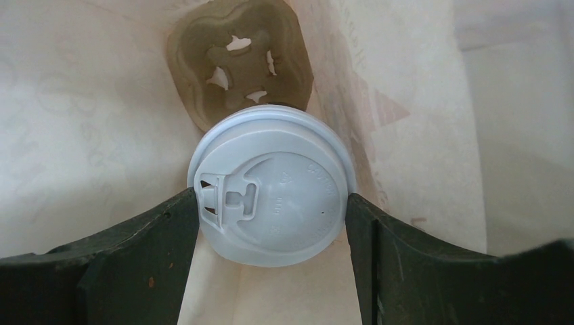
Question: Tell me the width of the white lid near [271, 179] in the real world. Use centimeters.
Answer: 7.7

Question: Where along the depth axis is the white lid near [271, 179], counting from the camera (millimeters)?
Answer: 136

